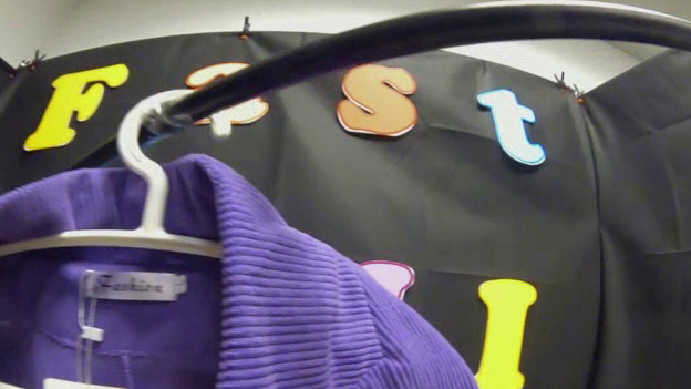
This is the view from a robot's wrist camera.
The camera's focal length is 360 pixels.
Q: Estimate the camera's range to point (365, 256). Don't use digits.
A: sixty-eight centimetres
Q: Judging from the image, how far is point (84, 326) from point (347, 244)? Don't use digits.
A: fifty-seven centimetres
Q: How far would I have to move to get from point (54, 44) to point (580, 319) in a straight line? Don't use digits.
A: two hundred nineteen centimetres
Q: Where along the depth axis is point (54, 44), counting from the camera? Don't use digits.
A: one hundred seven centimetres
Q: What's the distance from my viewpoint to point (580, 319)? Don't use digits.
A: sixty-nine centimetres
